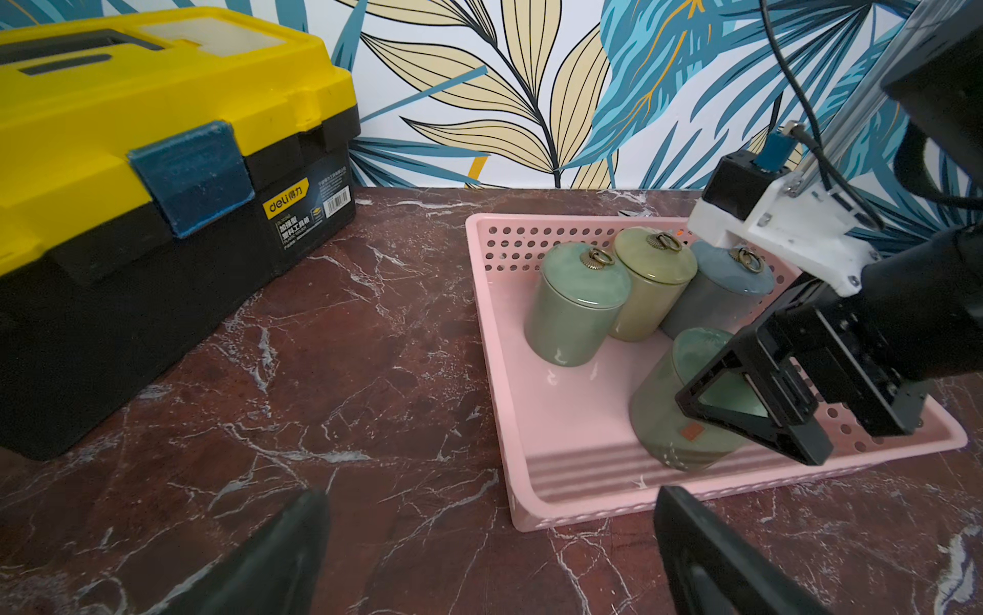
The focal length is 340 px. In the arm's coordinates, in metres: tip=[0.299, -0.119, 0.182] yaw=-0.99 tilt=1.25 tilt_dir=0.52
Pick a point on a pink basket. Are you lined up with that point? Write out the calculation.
Pink basket: at (581, 472)
Going straight down, the gripper lands at: (445, 596)
Gap right in the picture ≈ 0.102 m
Gap up in the picture ≈ 0.075 m
Picture right, in the arm's axes = (cos(yaw), sin(yaw)) = (cos(-0.99), sin(-0.99)) = (0.549, -0.836)
Picture up, in the arm's axes = (-sin(yaw), cos(yaw)) = (0.836, 0.549)
Move = gap right * picture right + gap up * picture up = 0.102 * (0.549, -0.836) + 0.075 * (0.836, 0.549) = (0.119, -0.044) m
New position = tip + move = (0.299, -0.119) + (0.119, -0.044) = (0.418, -0.163) m
Distance to move = sqrt(0.119^2 + (-0.044)^2) = 0.127 m
Lined up (within 0.02 m)? 0.127 >= 0.02, so no
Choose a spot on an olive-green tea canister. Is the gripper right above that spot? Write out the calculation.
Olive-green tea canister: at (585, 283)
Going straight down, the gripper lands at: (445, 596)
Gap right in the picture ≈ 0.092 m
Gap up in the picture ≈ 0.182 m
Picture right, in the arm's axes = (cos(yaw), sin(yaw)) = (cos(-0.99), sin(-0.99)) = (0.549, -0.836)
Picture up, in the arm's axes = (-sin(yaw), cos(yaw)) = (0.836, 0.549)
Move = gap right * picture right + gap up * picture up = 0.092 * (0.549, -0.836) + 0.182 * (0.836, 0.549) = (0.203, 0.023) m
New position = tip + move = (0.299, -0.119) + (0.203, 0.023) = (0.502, -0.096) m
Distance to move = sqrt(0.203^2 + 0.023^2) = 0.204 m
Lined up (within 0.02 m)? 0.204 >= 0.02, so no
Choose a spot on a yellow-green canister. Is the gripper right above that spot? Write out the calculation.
Yellow-green canister: at (681, 441)
Going straight down, the gripper lands at: (445, 596)
Gap right in the picture ≈ 0.167 m
Gap up in the picture ≈ 0.084 m
Picture right, in the arm's axes = (cos(yaw), sin(yaw)) = (cos(-0.99), sin(-0.99)) = (0.549, -0.836)
Picture up, in the arm's axes = (-sin(yaw), cos(yaw)) = (0.836, 0.549)
Move = gap right * picture right + gap up * picture up = 0.167 * (0.549, -0.836) + 0.084 * (0.836, 0.549) = (0.162, -0.093) m
New position = tip + move = (0.299, -0.119) + (0.162, -0.093) = (0.461, -0.212) m
Distance to move = sqrt(0.162^2 + (-0.093)^2) = 0.187 m
Lined up (within 0.02 m)? 0.187 >= 0.02, so no
